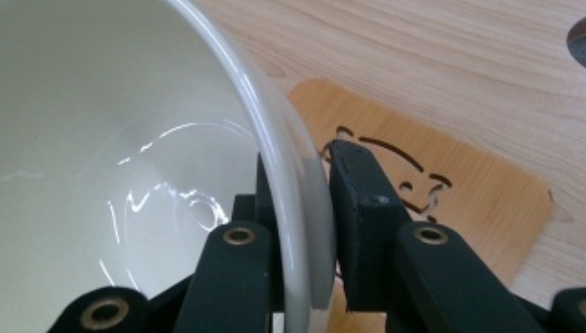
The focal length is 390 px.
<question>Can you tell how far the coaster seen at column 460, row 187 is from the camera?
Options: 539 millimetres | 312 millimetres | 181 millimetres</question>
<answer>181 millimetres</answer>
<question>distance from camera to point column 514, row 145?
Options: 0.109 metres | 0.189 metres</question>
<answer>0.189 metres</answer>
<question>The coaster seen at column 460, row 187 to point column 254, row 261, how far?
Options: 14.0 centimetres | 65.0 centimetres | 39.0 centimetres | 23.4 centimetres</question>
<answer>14.0 centimetres</answer>
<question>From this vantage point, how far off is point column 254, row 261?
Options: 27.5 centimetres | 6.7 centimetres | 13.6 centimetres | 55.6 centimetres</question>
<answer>6.7 centimetres</answer>
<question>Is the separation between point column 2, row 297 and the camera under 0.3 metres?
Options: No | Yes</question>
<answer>Yes</answer>
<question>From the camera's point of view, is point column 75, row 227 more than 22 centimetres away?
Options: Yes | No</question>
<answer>No</answer>
